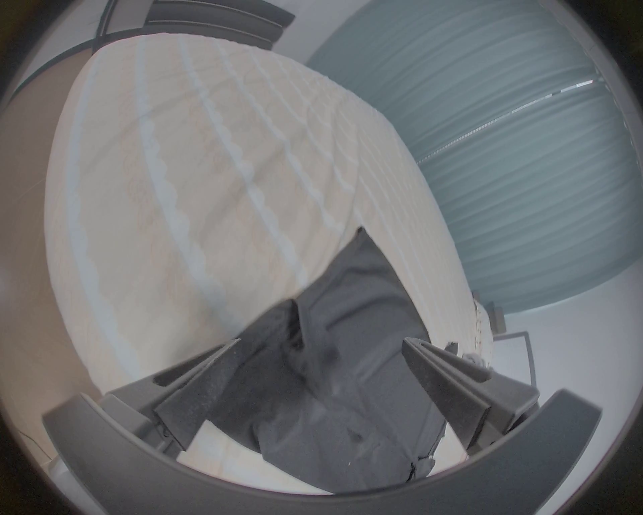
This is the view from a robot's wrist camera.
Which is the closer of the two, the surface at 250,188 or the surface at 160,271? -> The surface at 160,271
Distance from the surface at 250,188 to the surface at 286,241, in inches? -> 2.5 in
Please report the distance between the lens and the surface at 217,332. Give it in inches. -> 4.3 in
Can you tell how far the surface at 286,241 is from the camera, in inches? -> 6.6 in
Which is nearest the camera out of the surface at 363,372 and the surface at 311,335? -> The surface at 311,335
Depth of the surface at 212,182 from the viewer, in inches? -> 5.2 in
